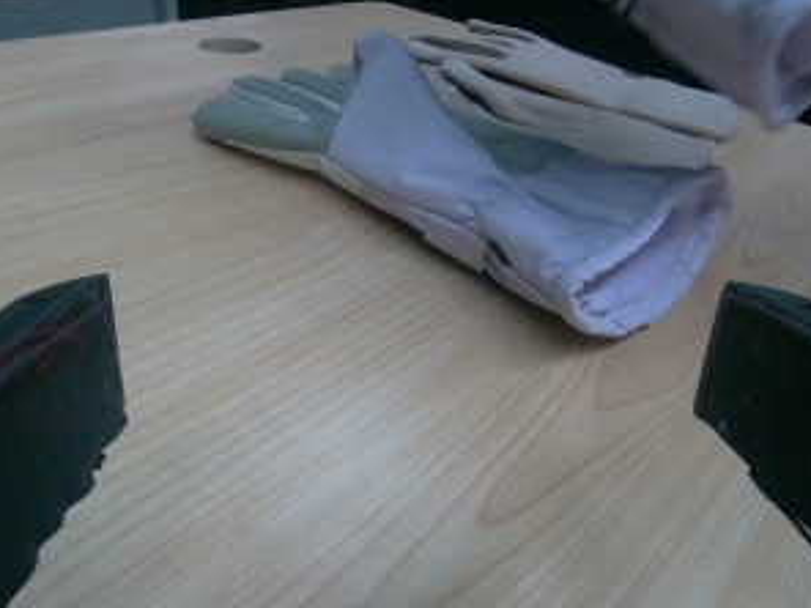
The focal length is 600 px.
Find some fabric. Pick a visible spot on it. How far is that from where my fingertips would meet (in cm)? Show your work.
Where the fingertips would meet: at (407, 313), depth ≈ 11.2 cm
Fabric: at (590, 231), depth ≈ 20.5 cm
Ahead = object depth - fingertip depth = 20.5 - 11.2 = 9.3 cm
Right of the fingertips ≈ 7.2 cm
Down from the fingertips ≈ -2.3 cm
Straight-line distance = √(ahead² + right² + down²) = √(9.3² + 7.2² + (-2.3)²) = 12.0 cm
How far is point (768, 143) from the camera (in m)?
0.38
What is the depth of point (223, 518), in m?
0.14
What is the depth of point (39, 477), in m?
0.07
